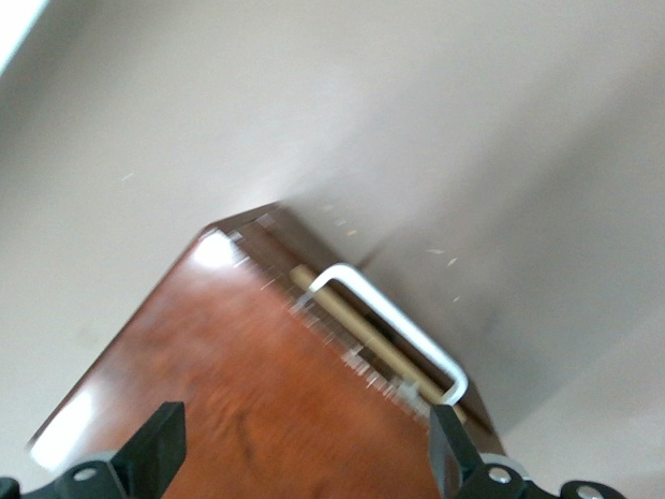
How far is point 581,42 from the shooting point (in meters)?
0.442

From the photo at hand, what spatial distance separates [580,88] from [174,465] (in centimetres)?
51.3

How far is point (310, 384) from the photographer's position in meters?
0.317

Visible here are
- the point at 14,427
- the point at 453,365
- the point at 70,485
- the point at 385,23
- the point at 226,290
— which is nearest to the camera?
the point at 70,485

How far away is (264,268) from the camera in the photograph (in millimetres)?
316

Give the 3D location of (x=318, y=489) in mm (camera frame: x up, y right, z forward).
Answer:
(-197, -12, 334)

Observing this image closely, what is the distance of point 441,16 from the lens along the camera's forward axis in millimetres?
453

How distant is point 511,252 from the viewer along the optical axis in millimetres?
489

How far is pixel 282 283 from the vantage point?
1.053 ft

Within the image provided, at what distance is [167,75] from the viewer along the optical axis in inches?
19.41

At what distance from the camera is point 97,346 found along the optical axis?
22.38 inches

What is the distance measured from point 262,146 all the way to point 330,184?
0.093 metres

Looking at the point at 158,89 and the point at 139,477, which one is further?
the point at 158,89

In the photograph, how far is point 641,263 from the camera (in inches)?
18.71

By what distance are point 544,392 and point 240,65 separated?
542mm

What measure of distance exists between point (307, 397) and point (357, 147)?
0.292 meters

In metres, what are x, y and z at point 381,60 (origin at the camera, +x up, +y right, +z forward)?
(0.211, 0.055, 0.467)

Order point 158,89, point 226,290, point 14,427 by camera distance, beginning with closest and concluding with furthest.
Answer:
1. point 226,290
2. point 158,89
3. point 14,427

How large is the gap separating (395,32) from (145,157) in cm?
33.0

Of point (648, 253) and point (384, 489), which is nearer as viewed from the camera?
point (384, 489)

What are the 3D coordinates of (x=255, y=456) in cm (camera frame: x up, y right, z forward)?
(-16.9, -6.2, 33.4)

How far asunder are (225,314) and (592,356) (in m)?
0.448

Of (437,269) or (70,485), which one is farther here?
(437,269)
